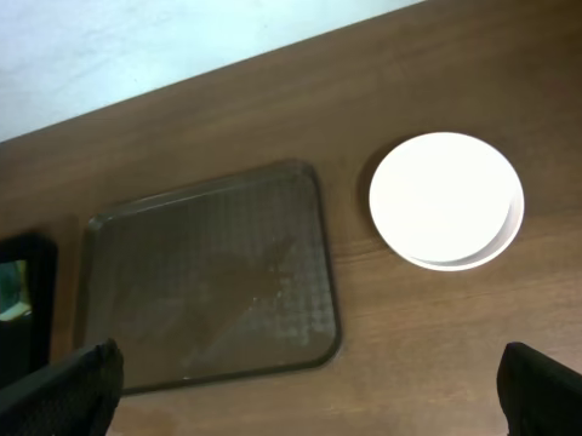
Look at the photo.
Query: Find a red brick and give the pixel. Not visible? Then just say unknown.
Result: unknown
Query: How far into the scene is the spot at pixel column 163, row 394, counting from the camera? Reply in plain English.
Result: 21.0 inches from the camera.
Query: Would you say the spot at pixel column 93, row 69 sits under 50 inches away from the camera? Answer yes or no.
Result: yes
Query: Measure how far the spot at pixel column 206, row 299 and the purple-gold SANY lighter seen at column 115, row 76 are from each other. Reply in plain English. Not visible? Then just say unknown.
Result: unknown
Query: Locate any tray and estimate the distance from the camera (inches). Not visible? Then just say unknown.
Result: column 209, row 279, 22.7 inches
